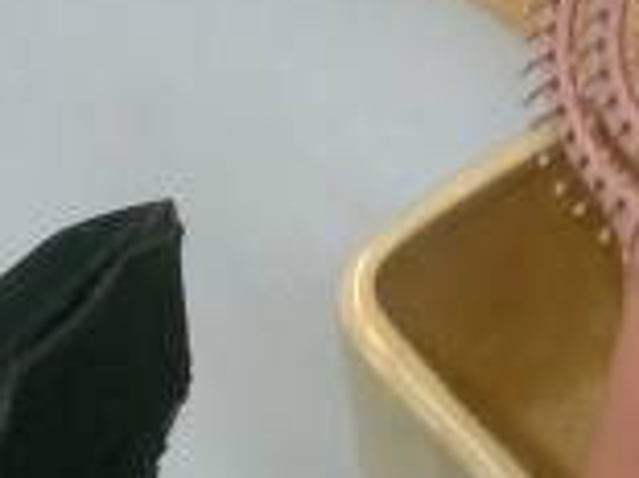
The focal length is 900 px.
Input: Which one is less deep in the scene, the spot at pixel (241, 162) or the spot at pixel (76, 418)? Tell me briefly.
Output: The spot at pixel (76, 418).
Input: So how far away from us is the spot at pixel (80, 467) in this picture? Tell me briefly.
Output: Depth: 7.5 centimetres.
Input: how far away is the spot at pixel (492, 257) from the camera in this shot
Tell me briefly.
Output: Depth: 16.6 centimetres.
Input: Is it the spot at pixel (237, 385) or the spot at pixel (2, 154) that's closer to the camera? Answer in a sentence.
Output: The spot at pixel (237, 385) is in front.
